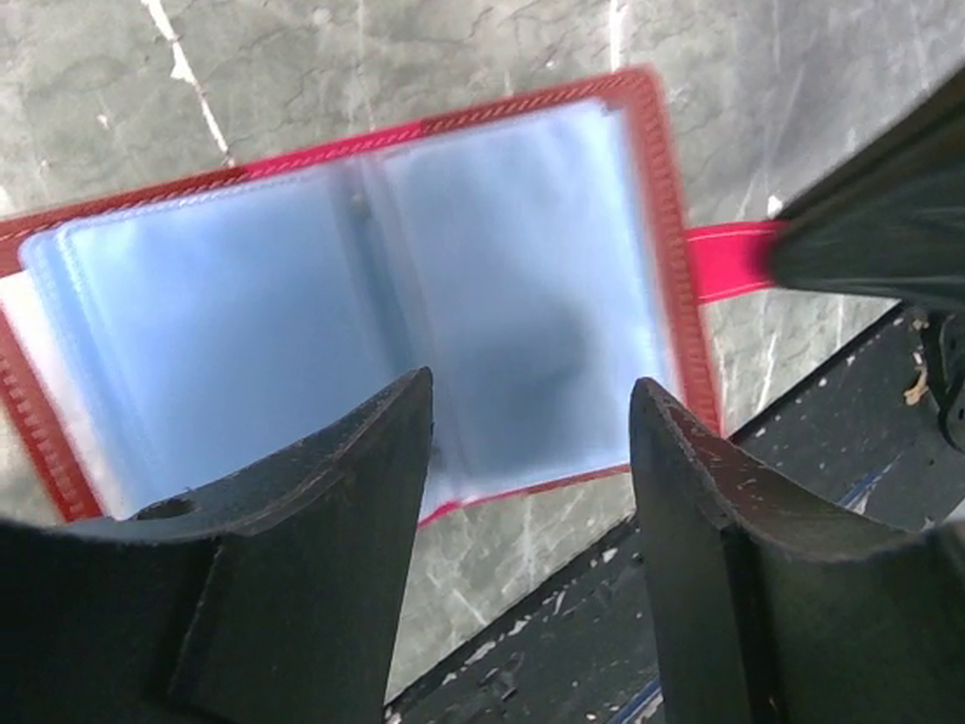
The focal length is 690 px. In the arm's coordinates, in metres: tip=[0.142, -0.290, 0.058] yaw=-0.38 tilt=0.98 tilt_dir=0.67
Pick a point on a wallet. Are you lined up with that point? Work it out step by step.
Wallet: at (199, 321)
Spot straight below the gripper: (447, 366)
Offset right in the image ≈ -0.058 m
Offset up in the image ≈ 0.014 m
Image right, in the arm's axes = (cos(yaw), sin(yaw)) = (cos(-0.38), sin(-0.38)) = (0.929, -0.371)
Image up, in the arm's axes = (-sin(yaw), cos(yaw)) = (0.371, 0.929)
Move = offset right · image right + offset up · image up = -0.058 · (0.929, -0.371) + 0.014 · (0.371, 0.929) = (-0.049, 0.035) m
Target = tip + move = (0.142, -0.290) + (-0.049, 0.035) = (0.093, -0.255) m
Distance to move = √((-0.049)² + 0.035²) = 0.060 m
Lined up (within 0.02 m)? 0.060 ≥ 0.02, so no
